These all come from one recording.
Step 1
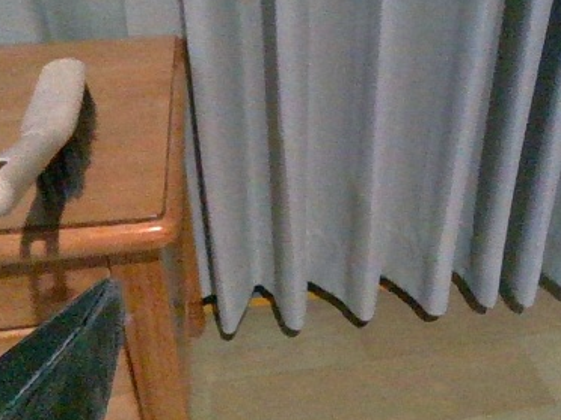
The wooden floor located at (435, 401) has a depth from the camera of 93.1 cm.
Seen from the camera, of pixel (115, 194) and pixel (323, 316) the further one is pixel (323, 316).
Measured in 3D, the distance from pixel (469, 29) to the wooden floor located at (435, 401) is 55.8 cm.
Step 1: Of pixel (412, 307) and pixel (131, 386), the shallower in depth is pixel (131, 386).
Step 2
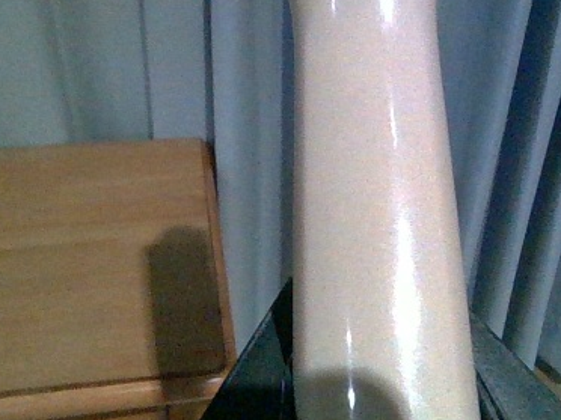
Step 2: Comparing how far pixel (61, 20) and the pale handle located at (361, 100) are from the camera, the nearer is the pale handle located at (361, 100).
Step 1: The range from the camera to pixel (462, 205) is 99.2 cm.
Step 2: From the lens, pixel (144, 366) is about 46.5 cm away.
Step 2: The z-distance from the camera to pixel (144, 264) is 57.6 cm.
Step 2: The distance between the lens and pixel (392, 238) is 7.6 cm.
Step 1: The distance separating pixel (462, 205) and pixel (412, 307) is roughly 23.4 cm.
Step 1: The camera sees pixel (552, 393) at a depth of 94.0 cm.
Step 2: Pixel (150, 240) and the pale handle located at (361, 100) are 54.9 cm apart.
